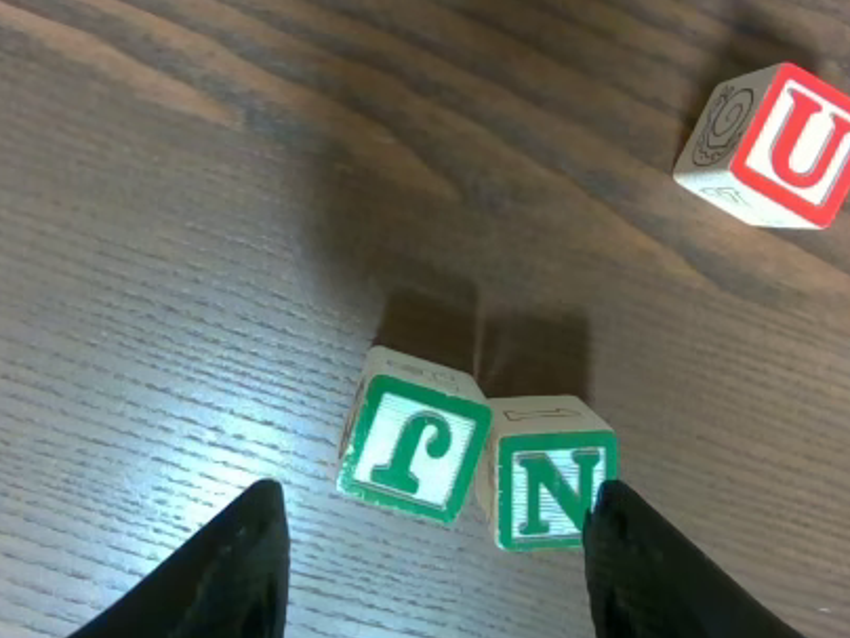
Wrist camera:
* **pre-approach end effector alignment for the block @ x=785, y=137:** 84 mm right; 32 mm up
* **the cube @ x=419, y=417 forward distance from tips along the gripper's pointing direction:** 56 mm
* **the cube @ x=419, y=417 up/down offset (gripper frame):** 25 mm down
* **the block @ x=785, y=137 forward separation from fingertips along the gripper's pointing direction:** 88 mm
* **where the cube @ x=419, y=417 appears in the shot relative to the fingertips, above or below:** above
